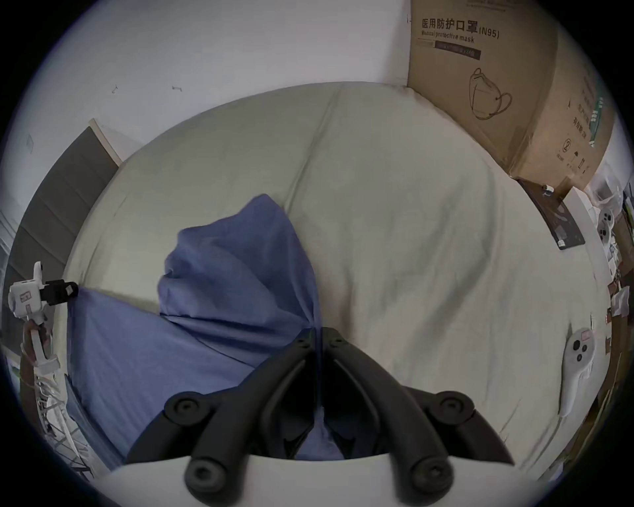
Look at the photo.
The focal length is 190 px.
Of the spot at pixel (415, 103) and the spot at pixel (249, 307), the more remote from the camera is the spot at pixel (415, 103).
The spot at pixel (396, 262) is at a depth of 15.3 cm.
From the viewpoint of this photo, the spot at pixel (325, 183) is 20.7 cm away.
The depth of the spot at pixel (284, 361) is 7.2 cm.
